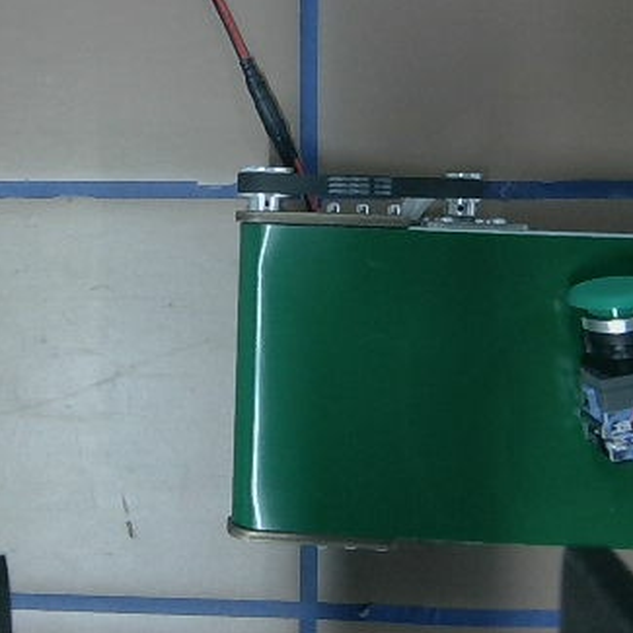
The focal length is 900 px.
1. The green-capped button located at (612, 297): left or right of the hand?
The answer is right.
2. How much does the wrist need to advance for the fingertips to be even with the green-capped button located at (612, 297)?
0.256 meters forward.
